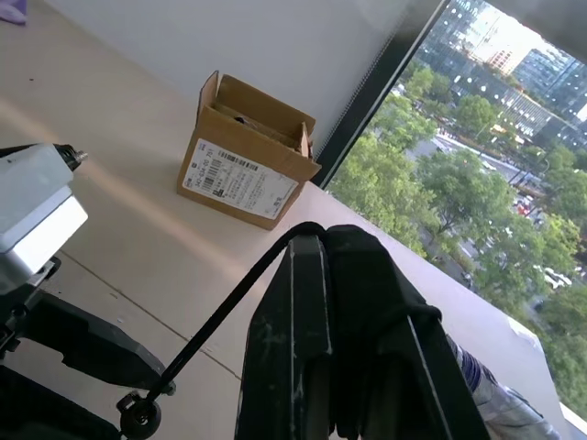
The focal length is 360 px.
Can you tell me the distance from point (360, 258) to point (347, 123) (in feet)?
2.60

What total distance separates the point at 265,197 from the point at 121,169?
0.563 feet

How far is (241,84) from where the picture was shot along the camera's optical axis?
1.355 ft

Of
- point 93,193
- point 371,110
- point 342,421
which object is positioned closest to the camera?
point 342,421

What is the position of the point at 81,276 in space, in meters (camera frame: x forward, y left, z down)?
(0.286, 0.166, 0.045)

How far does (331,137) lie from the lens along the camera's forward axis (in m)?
0.83

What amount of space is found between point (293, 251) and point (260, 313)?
0.057 feet

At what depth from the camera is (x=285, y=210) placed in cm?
44.4

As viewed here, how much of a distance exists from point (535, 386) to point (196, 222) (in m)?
0.50

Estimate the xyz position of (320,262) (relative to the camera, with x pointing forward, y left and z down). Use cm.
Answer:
(7.2, -0.6, 0.9)

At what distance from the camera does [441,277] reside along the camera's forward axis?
0.59m

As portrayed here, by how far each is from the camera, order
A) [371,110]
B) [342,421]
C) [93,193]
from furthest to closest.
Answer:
[371,110]
[93,193]
[342,421]

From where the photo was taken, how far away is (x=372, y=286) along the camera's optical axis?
0.07 m

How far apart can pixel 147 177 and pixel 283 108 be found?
18.5 cm

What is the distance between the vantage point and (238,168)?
0.40 m

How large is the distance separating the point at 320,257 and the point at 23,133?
436mm

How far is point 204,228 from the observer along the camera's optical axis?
1.383 feet

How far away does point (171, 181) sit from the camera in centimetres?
45.4

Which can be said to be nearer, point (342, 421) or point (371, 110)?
point (342, 421)

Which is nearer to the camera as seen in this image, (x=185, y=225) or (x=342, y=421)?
(x=342, y=421)

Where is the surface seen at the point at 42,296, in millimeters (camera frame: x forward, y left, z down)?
(159, 110, 34)

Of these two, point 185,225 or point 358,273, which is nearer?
point 358,273

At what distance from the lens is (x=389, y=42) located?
74.5 centimetres
